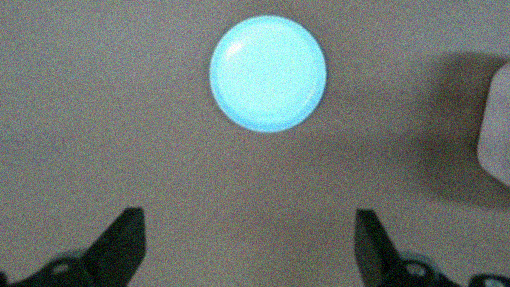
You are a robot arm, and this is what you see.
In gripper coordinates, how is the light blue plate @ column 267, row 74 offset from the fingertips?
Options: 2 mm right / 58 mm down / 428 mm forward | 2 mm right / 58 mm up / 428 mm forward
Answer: 2 mm right / 58 mm up / 428 mm forward
